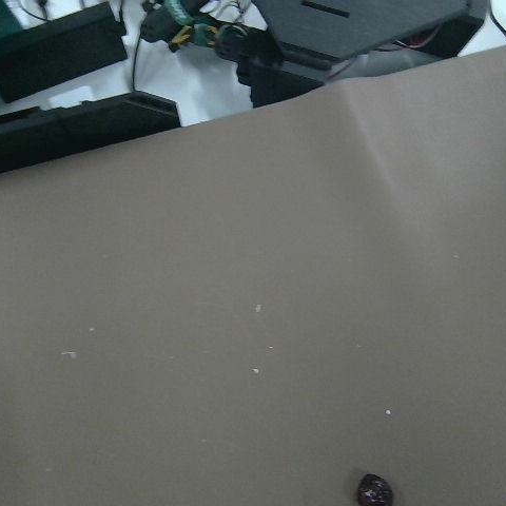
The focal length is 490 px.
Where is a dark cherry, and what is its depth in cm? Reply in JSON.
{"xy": [375, 489], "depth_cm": 38.7}
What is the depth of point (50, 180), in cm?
48.2
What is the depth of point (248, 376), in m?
0.427
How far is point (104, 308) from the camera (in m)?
0.443
